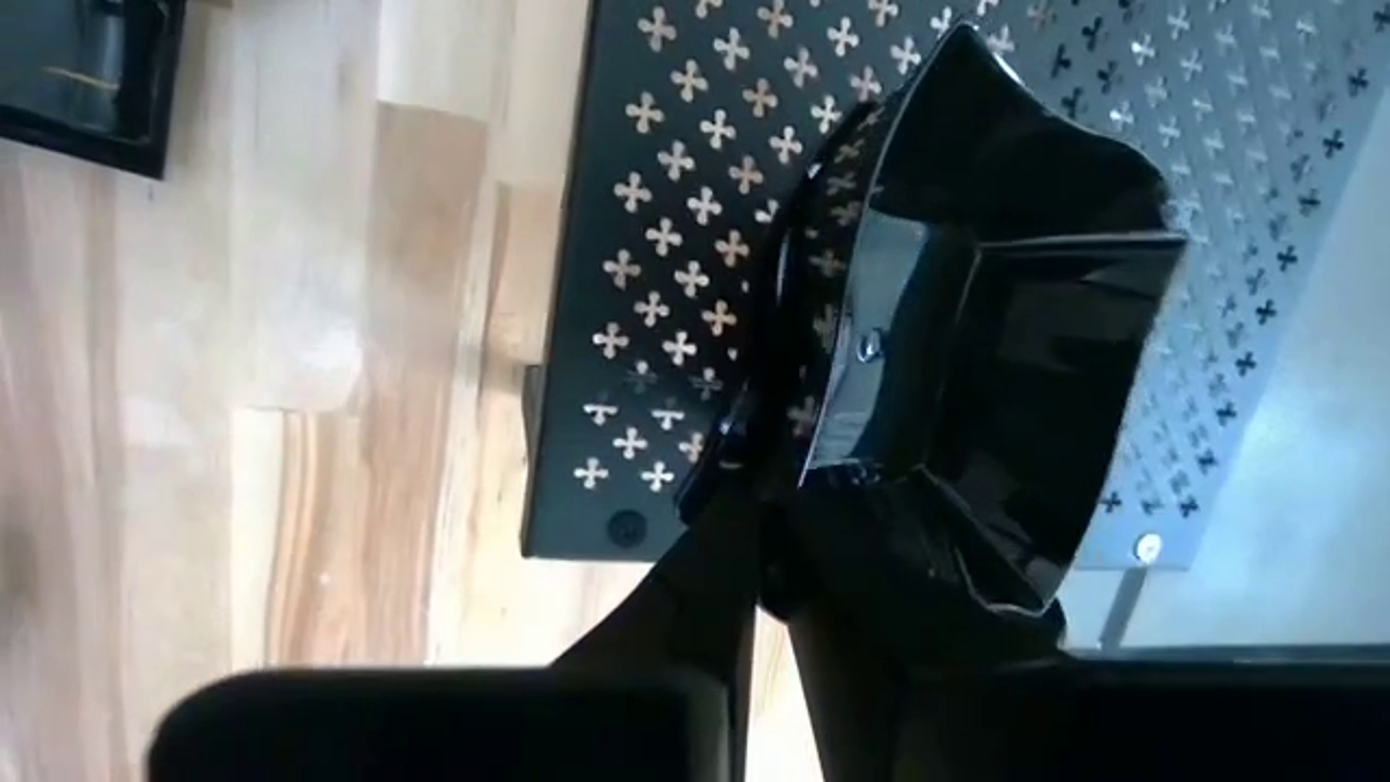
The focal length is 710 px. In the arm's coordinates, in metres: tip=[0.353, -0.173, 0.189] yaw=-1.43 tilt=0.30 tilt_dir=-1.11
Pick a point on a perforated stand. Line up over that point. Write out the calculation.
Perforated stand: at (1228, 83)
Going straight down, the gripper lands at: (682, 408)
Offset right in the picture: about 0.141 m
Offset up in the picture: about 0.077 m
Picture right, in the arm's axes = (cos(yaw), sin(yaw)) = (cos(-1.43), sin(-1.43)) = (0.140, -0.990)
Picture up, in the arm's axes = (-sin(yaw), cos(yaw)) = (0.990, 0.140)
Move = offset right * picture right + offset up * picture up = 0.141 * (0.140, -0.990) + 0.077 * (0.990, 0.140) = (0.096, -0.129) m
New position = tip + move = (0.353, -0.173) + (0.096, -0.129) = (0.449, -0.302) m
Length of the move = sqrt(0.096^2 + (-0.129)^2) = 0.161 m
Already lined up (within 0.02 m)? 0.161 >= 0.02, so no
